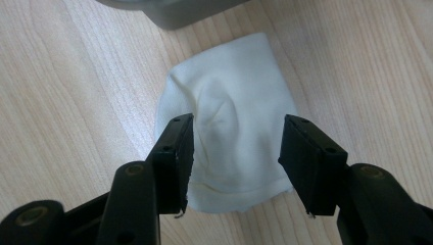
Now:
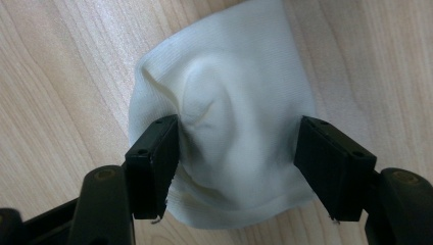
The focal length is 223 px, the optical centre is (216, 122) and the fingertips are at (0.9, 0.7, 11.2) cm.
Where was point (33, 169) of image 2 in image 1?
[52, 172]
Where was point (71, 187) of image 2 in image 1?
[84, 187]
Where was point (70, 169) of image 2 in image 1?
[84, 172]
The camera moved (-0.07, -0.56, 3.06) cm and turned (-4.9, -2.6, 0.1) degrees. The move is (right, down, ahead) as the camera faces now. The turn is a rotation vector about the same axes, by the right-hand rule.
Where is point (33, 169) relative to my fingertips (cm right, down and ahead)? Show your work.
Match in image 1: (52, 172)
Lens distortion: small
Corrected for the turn = (52, 172) rotated by (4.9, 2.6, -0.1) degrees = (69, 151)
Shift in x = 69 − 33 = 36 px
Pixels from centre = 69 − 216 = -147 px
Depth = (focal length × move right − pixels from centre × move ahead) ÷ shift = (223 × (-0.07) − (-147) × 3.06) ÷ 36 = (-15.61 − (-449.82)) ÷ 36 = 434.21 ÷ 36 = 12.1 cm
Right of the camera ≈ -10.1 cm
Down from the camera ≈ 2.6 cm
Offset = (right, down, depth) − fingertips = (-10.1, 2.6, 12.1) − (0.9, 0.7, 11.2) = (-11.0, 1.9, 0.9) cm
If I closed now, would that point be between the fingertips? no
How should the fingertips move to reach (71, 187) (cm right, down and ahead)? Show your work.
Match in image 1: (84, 187)
Lens distortion: small
Corrected for the turn = (84, 187) rotated by (4.9, 2.6, -0.1) degrees = (100, 166)
Shift in x = 100 − 71 = 29 px
Pixels from centre = 100 − 216 = -116 px
Depth = (focal length × move right − pixels from centre × move ahead) ÷ shift = (223 × (-0.07) − (-116) × 3.06) ÷ 29 = (-15.61 − (-354.96)) ÷ 29 = 339.35 ÷ 29 = 11.7 cm
Right of the camera = (x − centre x) × depth ÷ focal length = (71 − 216) × 11.7 ÷ 223 = -7.6 cm
Down from the camera = (y − centre y) × depth ÷ focal length = (187 − 122) × 11.7 ÷ 223 = 3.4 cm
Offset = (right, down, depth) − fingertips = (-7.6, 3.4, 11.7) − (0.9, 0.7, 11.2) = (-8.5, 2.7, 0.5) cm
If I closed now, would that point be between the fingertips? no
